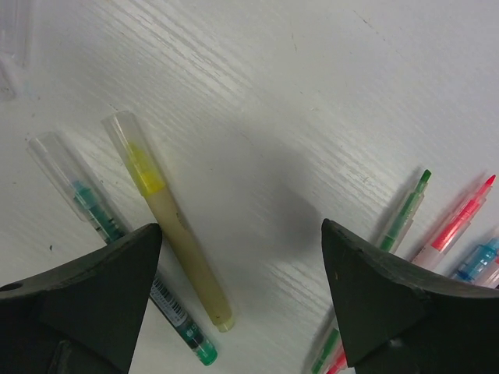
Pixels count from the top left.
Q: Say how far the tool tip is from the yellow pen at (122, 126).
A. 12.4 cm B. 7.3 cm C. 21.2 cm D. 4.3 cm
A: B
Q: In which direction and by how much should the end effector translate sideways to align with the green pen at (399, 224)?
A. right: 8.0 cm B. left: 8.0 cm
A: A
